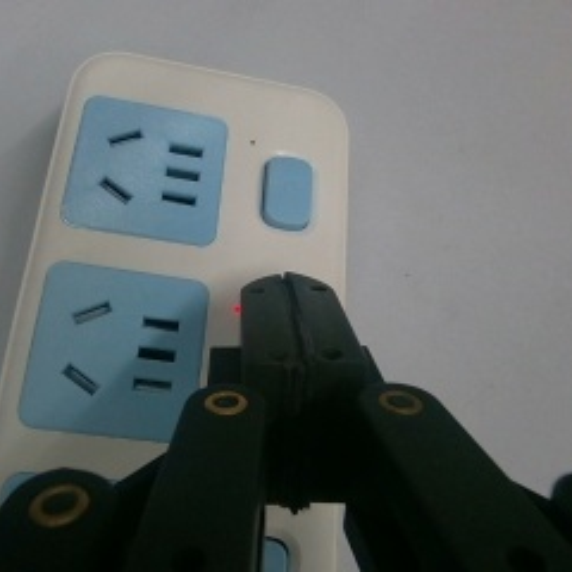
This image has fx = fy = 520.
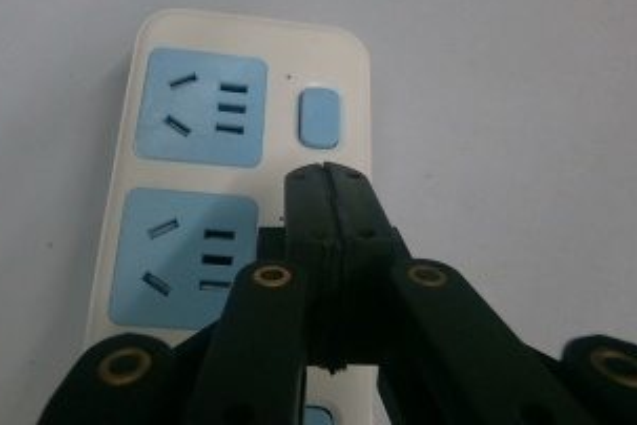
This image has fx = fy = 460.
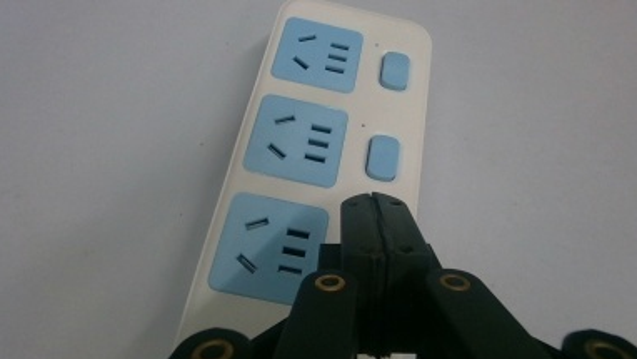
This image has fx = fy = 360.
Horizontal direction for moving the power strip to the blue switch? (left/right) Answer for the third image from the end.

right

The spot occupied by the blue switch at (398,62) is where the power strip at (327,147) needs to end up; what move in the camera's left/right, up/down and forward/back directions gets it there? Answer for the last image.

right 0.029m, up 0.039m, forward 0.016m

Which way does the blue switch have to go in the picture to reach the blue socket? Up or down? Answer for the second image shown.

down

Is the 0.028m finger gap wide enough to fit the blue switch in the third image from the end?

yes

